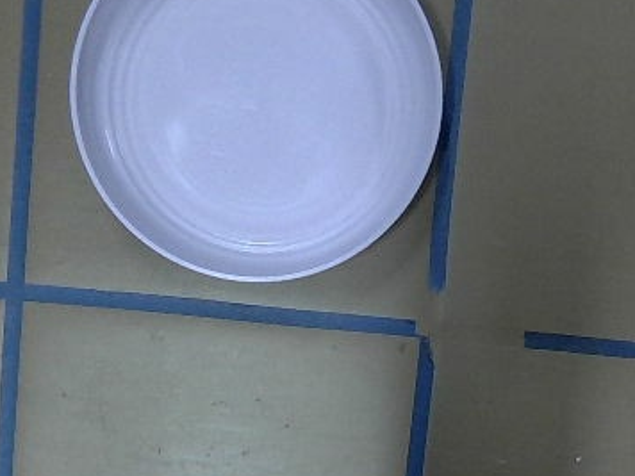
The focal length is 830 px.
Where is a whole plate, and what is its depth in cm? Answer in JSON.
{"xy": [257, 75], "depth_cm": 46.4}
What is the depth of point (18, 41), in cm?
46.1
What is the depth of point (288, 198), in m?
0.470
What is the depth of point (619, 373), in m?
0.488
